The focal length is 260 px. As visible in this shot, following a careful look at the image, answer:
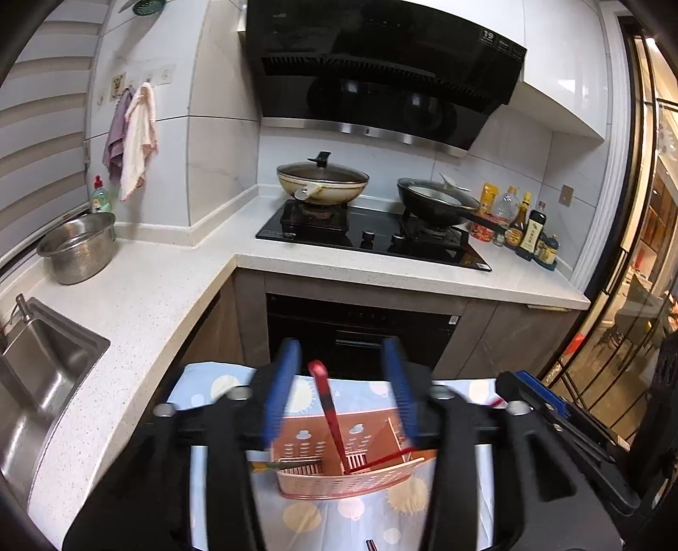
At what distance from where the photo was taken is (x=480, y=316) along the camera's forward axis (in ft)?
2.421

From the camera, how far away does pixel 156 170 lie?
0.533 m

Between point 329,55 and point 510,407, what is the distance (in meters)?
0.910

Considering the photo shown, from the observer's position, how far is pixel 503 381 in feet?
0.469

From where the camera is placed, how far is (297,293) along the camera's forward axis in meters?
0.710

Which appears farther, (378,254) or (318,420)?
(378,254)

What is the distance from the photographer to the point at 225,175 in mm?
777

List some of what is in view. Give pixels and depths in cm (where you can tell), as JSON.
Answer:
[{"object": "black hob", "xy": [373, 240], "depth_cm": 81.6}, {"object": "sink", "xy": [40, 373]}, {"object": "pink basket", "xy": [339, 483], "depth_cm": 19.9}]

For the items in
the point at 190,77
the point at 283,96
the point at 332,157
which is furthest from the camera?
the point at 332,157

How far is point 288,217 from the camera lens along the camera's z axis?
84.5 cm

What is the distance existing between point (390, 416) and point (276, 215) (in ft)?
2.605

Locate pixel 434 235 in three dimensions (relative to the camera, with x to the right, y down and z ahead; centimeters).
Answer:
(34.6, -14.4, 89.6)

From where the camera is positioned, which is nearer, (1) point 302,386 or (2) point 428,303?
(1) point 302,386

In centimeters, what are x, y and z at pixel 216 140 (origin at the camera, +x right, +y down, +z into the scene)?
(-37.2, -40.5, 65.0)

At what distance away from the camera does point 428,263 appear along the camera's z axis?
740mm

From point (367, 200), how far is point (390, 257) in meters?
0.486

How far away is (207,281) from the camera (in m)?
0.516

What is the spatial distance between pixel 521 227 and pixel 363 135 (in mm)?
810
